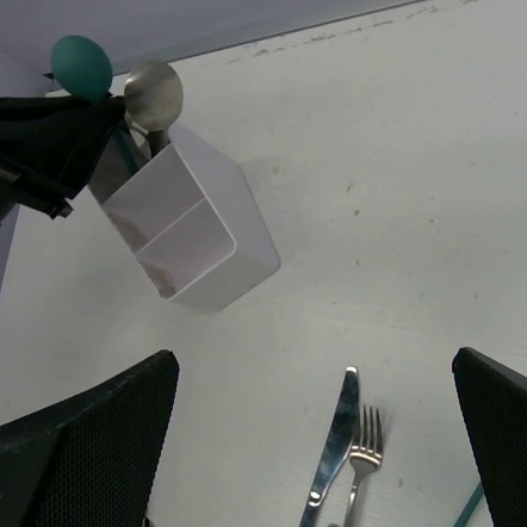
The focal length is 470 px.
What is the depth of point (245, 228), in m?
0.43
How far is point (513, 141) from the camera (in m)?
0.37
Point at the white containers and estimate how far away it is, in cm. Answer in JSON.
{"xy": [185, 227], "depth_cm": 41.6}
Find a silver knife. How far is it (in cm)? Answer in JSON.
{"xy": [333, 465], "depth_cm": 39.3}
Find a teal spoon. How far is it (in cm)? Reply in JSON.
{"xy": [81, 61], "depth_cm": 34.3}
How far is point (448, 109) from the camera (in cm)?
40.6
